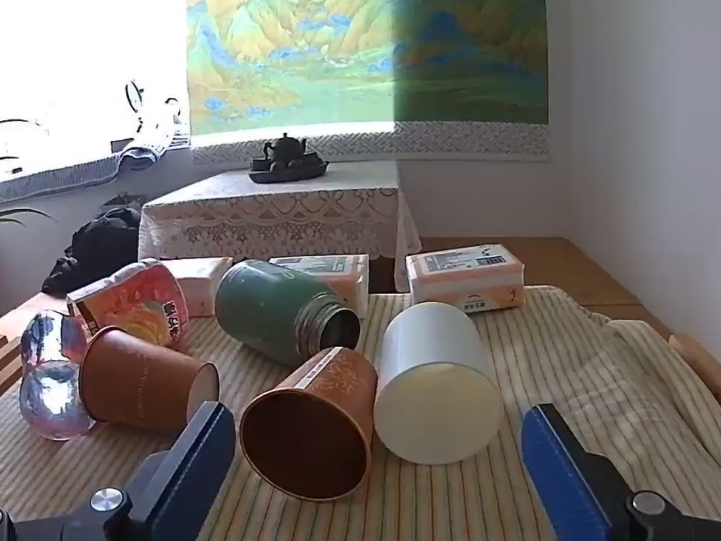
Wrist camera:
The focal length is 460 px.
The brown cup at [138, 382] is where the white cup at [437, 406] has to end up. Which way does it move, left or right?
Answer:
Left
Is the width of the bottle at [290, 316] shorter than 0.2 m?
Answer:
Yes
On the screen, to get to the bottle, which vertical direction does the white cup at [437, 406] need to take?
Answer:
Up
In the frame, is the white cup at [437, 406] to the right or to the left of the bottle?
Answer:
Right
